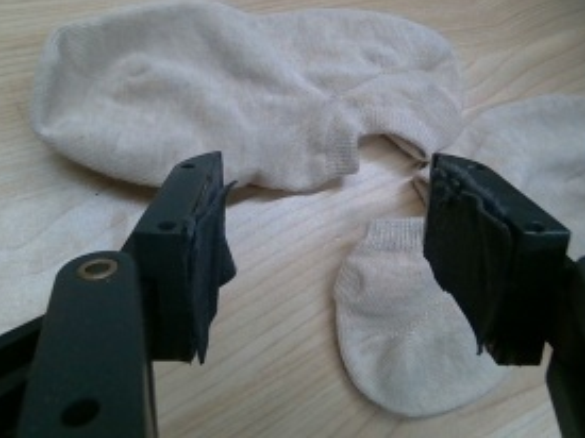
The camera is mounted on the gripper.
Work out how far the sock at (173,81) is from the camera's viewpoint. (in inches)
That's 7.4 inches.
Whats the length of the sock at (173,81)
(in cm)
Roughly 18.1 centimeters at its longest.
